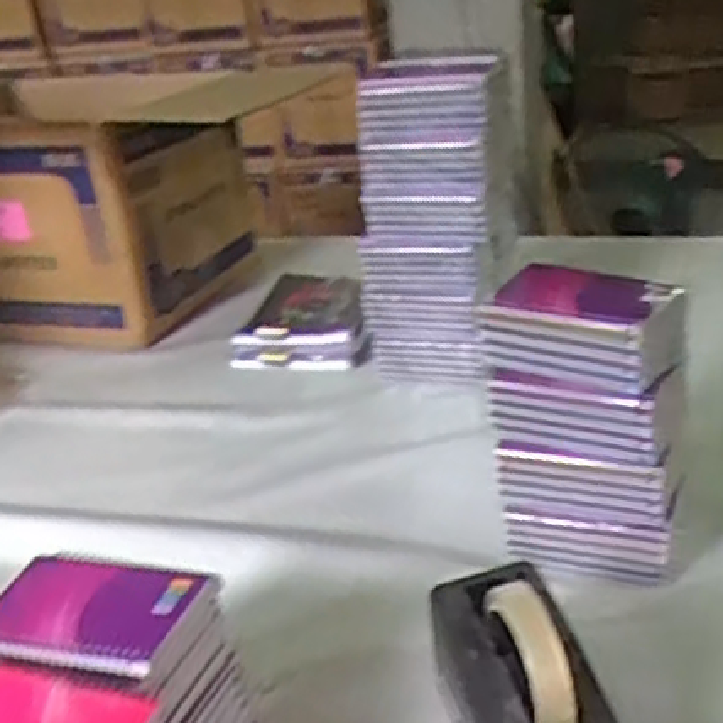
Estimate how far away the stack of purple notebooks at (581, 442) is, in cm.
73.5
